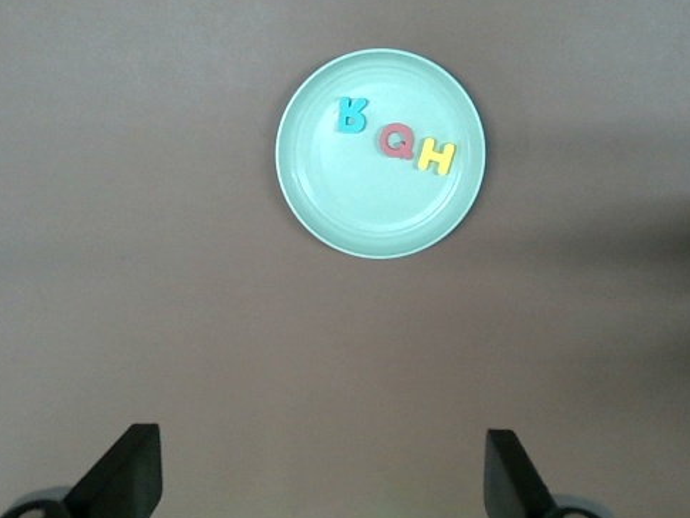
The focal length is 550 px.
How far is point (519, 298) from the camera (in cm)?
58.9
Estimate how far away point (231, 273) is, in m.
0.595
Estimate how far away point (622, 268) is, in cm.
57.6
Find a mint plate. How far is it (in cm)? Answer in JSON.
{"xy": [356, 208], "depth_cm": 56.2}
